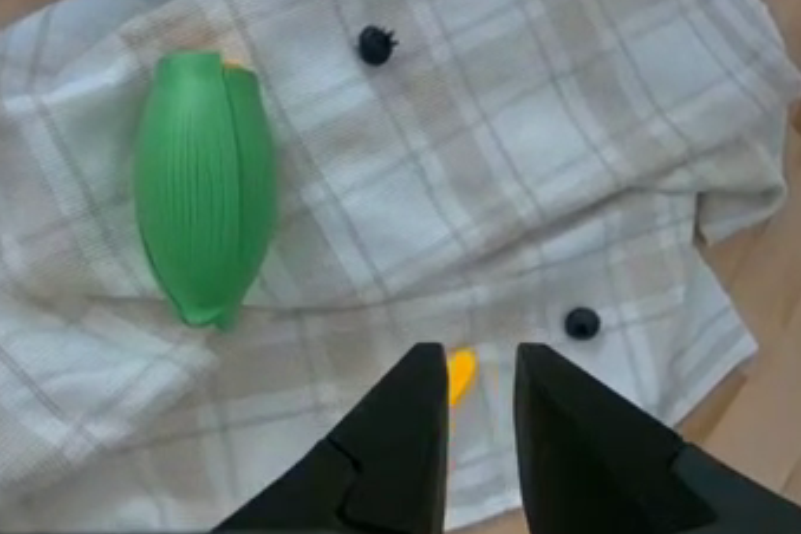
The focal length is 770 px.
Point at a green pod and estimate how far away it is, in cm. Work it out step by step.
Position in the image: (206, 150)
Edge pixels: (205, 53), (205, 324)
Size in pixels = 324 - 53 = 271 px
Actual size ≈ 8.9 cm
Distance = focal length · actual size / size in pixels = 770 · 8.9 / 271 = 25.3 cm
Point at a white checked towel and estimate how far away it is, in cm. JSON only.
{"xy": [516, 168], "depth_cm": 32.7}
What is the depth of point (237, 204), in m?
0.24
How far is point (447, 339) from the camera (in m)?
0.33
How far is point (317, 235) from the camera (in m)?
0.29
